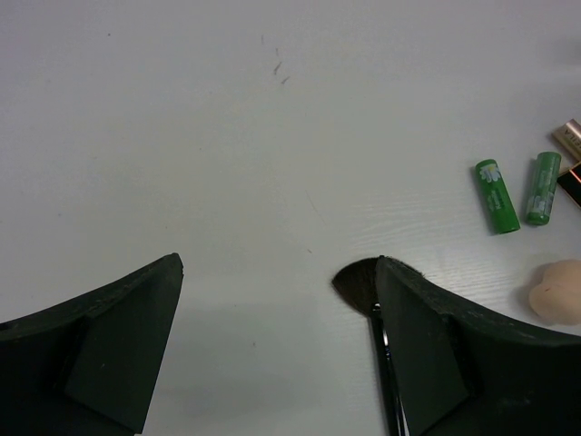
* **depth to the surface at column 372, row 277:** 308 millimetres
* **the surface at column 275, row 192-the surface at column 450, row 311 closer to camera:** the surface at column 450, row 311
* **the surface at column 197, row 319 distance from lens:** 309 millimetres
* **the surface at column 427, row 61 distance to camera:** 370 millimetres
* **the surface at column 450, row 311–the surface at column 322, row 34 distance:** 369 millimetres
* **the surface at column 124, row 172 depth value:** 346 millimetres
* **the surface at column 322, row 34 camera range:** 382 millimetres
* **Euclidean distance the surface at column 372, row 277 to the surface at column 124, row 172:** 256 millimetres
